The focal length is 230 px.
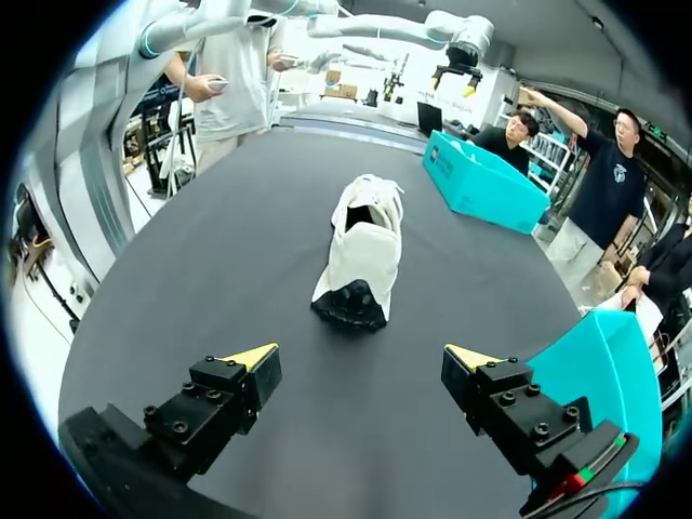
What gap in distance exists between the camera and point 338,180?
513 millimetres

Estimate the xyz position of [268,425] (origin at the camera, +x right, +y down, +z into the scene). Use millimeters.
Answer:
(-85, 144, 155)

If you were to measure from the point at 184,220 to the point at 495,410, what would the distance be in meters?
0.473

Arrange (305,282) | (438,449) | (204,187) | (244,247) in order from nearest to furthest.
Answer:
1. (438,449)
2. (305,282)
3. (244,247)
4. (204,187)

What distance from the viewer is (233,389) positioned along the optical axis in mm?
60

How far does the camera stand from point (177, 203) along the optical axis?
1.131ft

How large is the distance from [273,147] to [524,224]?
0.819 metres

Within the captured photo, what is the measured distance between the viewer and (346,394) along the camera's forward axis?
0.639ft

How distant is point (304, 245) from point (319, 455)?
0.895ft

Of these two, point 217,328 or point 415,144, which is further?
point 415,144

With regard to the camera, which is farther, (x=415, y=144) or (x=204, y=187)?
(x=415, y=144)

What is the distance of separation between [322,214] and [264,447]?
361 millimetres

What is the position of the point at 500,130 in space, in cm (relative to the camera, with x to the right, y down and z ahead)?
(98.3, -97.7, 119.5)

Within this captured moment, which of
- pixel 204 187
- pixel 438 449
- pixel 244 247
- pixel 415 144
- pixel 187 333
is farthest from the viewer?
pixel 415 144

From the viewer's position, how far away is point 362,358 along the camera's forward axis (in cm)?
22.6

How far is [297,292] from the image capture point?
0.269m

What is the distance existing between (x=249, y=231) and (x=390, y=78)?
1724 mm

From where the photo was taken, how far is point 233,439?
0.440 ft

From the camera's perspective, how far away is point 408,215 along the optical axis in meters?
0.455

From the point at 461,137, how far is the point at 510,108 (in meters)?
2.092

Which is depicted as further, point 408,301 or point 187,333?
point 408,301

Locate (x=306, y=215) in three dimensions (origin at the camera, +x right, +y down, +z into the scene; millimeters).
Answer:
(-99, -89, 384)

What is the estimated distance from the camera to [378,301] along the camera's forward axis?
23.0 centimetres
